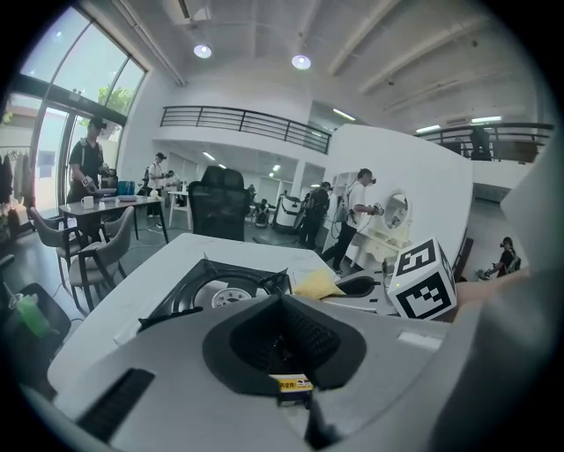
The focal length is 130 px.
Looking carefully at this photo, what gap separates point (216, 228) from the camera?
104.1cm

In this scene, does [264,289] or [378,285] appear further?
[264,289]

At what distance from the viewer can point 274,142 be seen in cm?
382.2

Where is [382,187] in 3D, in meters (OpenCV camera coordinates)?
(1.829, -0.721, 2.010)

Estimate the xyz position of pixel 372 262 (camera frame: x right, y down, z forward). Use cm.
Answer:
(163.1, 62.3, 205.6)

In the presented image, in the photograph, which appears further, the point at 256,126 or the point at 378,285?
the point at 256,126

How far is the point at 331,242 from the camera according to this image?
2531mm

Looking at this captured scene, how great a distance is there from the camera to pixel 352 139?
2.908 meters

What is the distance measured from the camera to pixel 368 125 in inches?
159.56

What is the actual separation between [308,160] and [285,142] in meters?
0.945

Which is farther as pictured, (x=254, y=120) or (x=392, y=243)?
(x=254, y=120)

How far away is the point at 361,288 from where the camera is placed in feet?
0.673

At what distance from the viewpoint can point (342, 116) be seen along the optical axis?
408.3 centimetres

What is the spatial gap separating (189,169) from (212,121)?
2196mm

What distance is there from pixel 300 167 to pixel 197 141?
3.521m

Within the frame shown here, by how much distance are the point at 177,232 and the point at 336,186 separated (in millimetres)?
3721

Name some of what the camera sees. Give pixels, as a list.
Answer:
- yellow label (292,384)

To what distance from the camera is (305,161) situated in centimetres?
409.0
